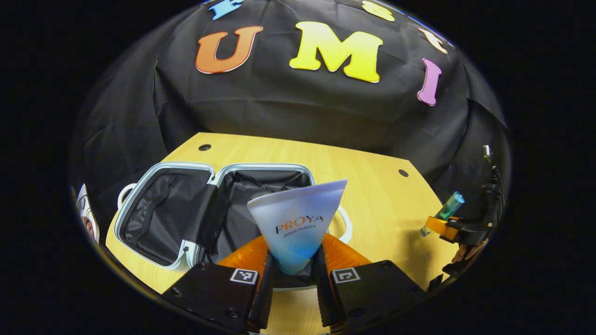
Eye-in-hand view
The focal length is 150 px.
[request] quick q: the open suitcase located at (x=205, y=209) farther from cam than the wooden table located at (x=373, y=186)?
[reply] No
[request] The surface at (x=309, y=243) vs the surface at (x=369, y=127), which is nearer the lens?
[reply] surface at (x=309, y=243)
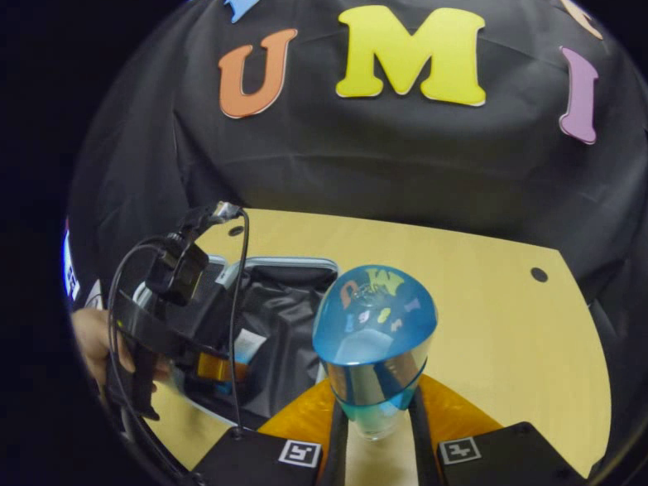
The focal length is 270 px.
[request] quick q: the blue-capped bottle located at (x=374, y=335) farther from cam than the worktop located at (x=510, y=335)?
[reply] No
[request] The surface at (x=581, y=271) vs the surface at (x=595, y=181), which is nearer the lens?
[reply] surface at (x=595, y=181)
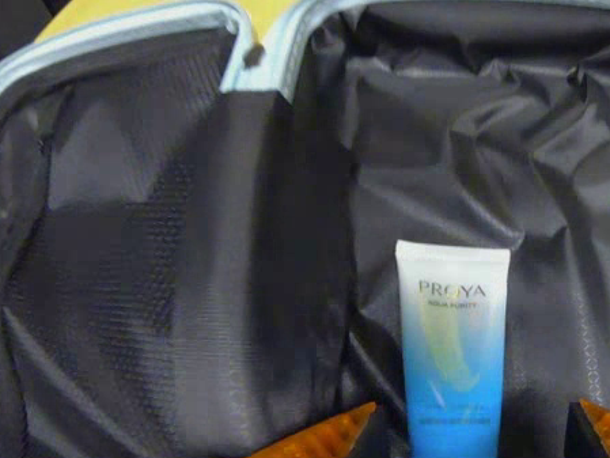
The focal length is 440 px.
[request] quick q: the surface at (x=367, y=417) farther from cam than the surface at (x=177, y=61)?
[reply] No
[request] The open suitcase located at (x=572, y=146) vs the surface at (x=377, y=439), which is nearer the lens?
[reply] surface at (x=377, y=439)
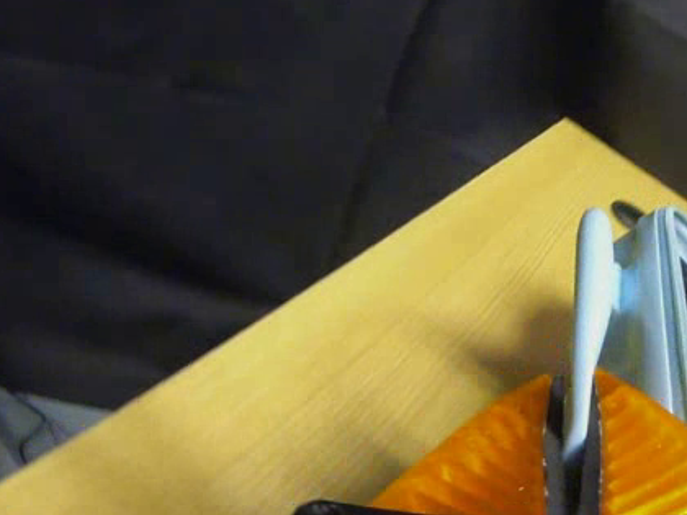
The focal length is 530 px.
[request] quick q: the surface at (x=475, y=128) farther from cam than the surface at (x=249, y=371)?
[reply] Yes
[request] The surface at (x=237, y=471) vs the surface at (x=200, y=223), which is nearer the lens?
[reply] surface at (x=237, y=471)
